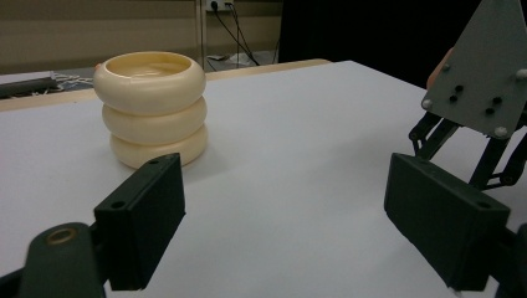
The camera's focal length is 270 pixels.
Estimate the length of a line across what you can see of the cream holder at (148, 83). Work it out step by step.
Physical size: about 9.5 cm
Edge pixels: (102, 113), (205, 105)
Size in the image = sqrt((205 - 102)^2 + (113 - 105)^2) = 103 px
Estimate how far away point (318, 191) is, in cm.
27.2
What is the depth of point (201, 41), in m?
1.662
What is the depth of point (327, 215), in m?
0.246
